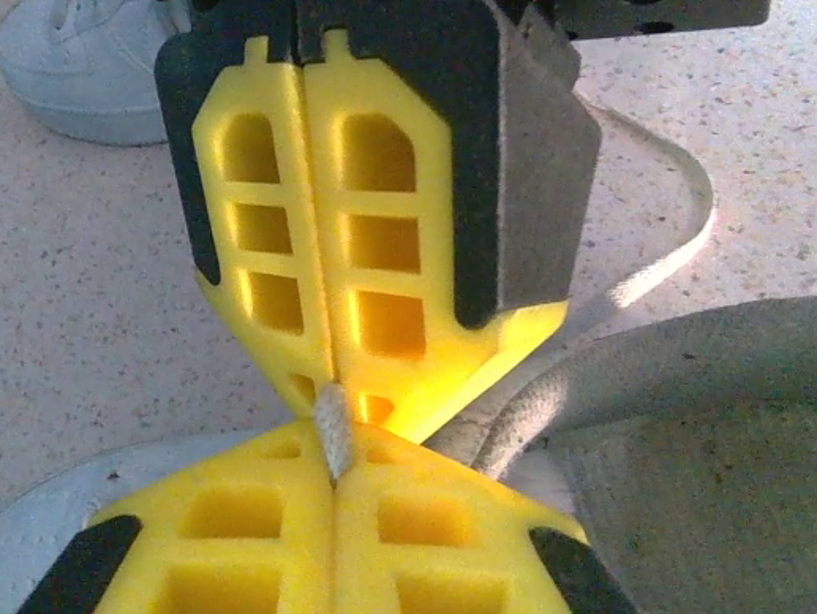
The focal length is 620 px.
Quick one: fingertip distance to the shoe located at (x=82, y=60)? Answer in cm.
approx 24.9 cm
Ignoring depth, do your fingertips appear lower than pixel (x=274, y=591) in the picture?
no
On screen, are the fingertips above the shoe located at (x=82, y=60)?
no
